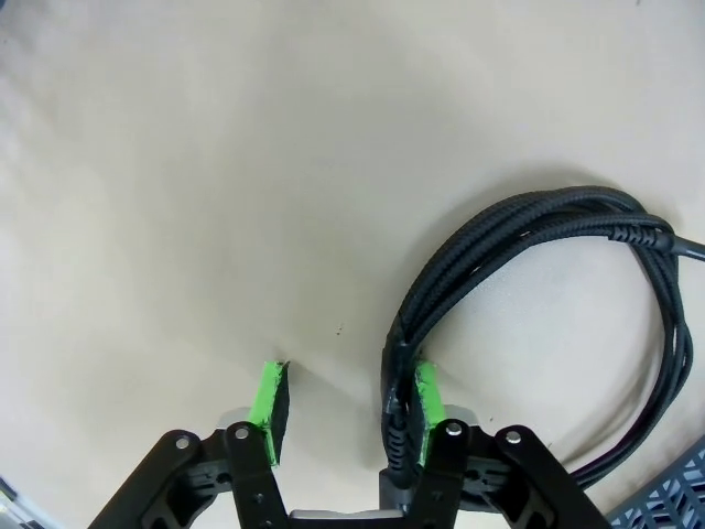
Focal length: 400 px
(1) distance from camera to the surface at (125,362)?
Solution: It's 16.7 cm away.
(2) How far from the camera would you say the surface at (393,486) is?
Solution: Roughly 15.3 cm from the viewpoint.
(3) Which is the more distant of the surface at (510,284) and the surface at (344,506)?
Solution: the surface at (344,506)
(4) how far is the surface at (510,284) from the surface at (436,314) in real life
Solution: 3.4 cm
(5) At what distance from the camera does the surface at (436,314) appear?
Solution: It's about 13.4 cm away.
